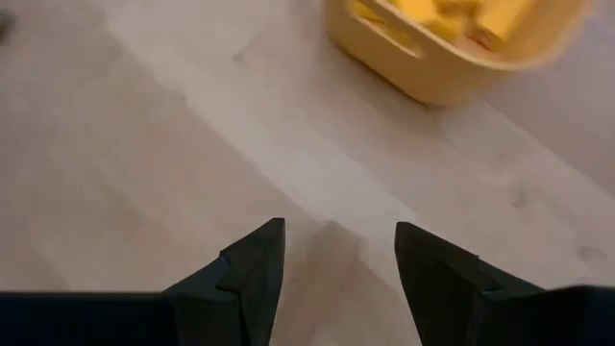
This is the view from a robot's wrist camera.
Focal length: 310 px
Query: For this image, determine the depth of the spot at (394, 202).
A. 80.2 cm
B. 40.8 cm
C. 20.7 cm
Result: C.
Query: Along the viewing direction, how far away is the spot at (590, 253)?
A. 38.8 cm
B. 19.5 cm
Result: B.
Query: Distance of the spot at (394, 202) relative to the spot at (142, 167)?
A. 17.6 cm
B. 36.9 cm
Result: A.
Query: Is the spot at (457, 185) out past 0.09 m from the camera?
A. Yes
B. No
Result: A.
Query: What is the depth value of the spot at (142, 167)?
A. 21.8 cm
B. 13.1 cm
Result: A.
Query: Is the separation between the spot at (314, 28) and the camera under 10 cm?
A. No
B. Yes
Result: A.
